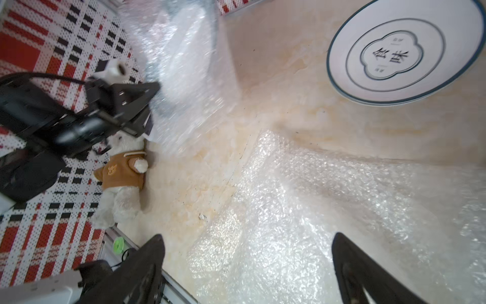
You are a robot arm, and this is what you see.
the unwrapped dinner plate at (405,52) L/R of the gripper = right
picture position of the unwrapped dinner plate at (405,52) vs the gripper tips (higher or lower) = higher
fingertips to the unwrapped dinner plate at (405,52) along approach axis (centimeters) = 24
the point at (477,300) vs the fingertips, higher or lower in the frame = lower
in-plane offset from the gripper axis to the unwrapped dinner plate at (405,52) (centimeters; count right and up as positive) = (25, 10)
